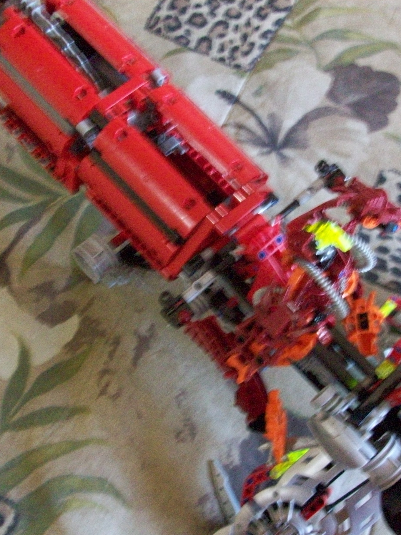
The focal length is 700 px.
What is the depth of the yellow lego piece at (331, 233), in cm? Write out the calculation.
Edge pixels: (303, 228), (354, 243)
Real span ~ 3.5 cm
Span in pixels = sqrt((354 - 303)**2 + (243 - 228)**2) = 53 px
Depth = focal length * real span / span in pixels = 700 * 3.5 / 53 = 46.2 cm
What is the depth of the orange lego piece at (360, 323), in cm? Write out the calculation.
Edge pixels: (371, 291), (371, 355)
Real span ~ 4.3 cm
Span in pixels = 355 - 291 = 64 px
Depth = focal length * real span / span in pixels = 700 * 4.3 / 64 = 47.0 cm
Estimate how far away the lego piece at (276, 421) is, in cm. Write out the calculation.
Edge pixels: (278, 389), (275, 461)
Real span ~ 4.7 cm
Span in pixels = sqrt((278 - 275)**2 + (461 - 389)**2) = 72 px
Depth = focal length * real span / span in pixels = 700 * 4.7 / 72 = 45.7 cm
